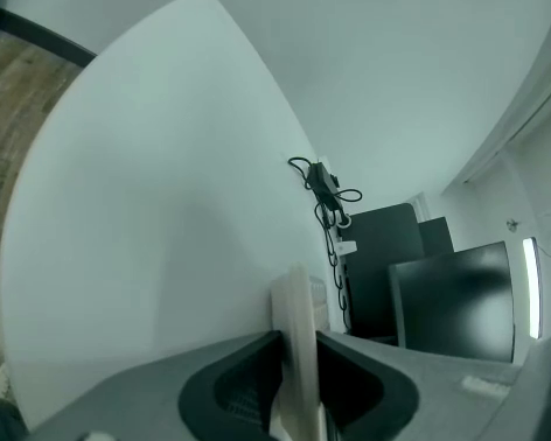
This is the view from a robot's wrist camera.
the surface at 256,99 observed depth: 7 in
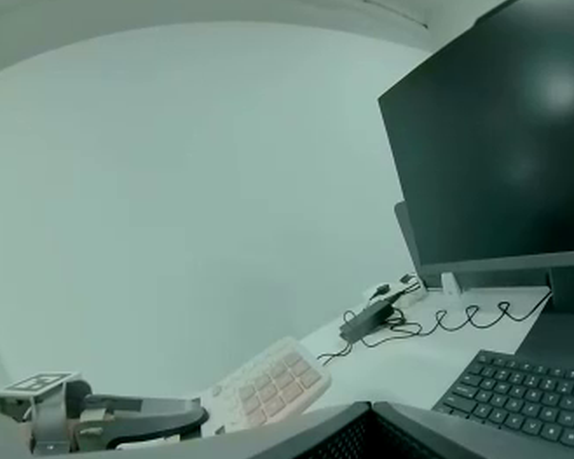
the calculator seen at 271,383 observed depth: 8 in
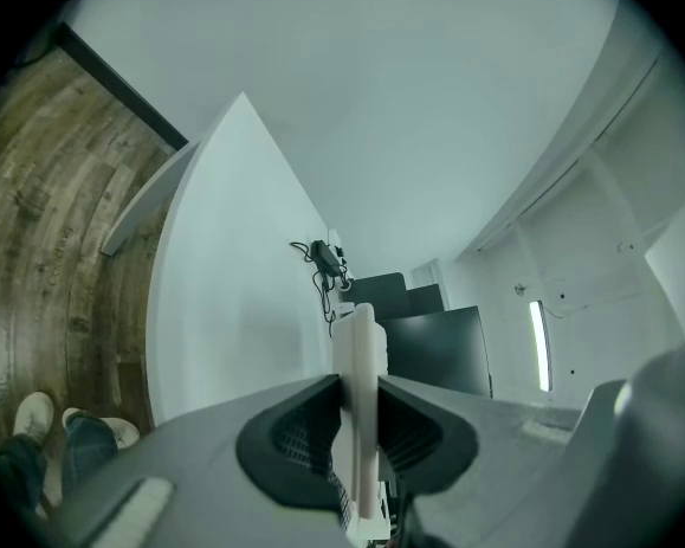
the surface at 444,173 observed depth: 42 in
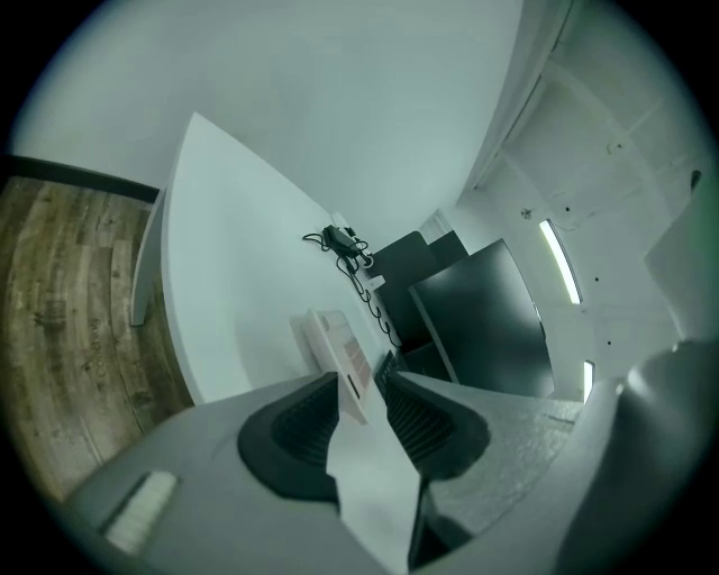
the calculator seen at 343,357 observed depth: 7 in
